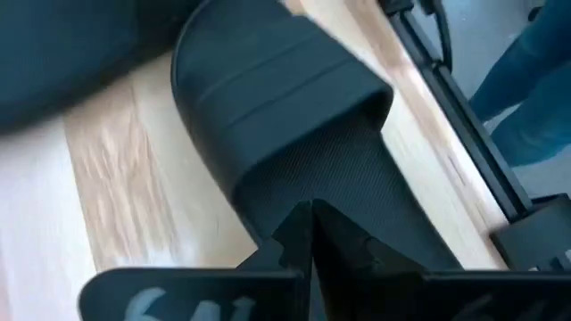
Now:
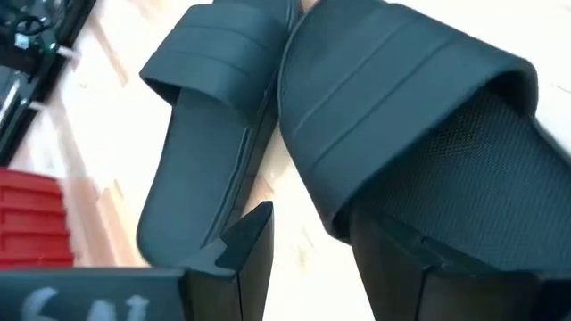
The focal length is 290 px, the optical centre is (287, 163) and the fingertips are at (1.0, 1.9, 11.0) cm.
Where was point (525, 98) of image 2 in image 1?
[380, 116]
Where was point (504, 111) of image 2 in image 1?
[364, 123]
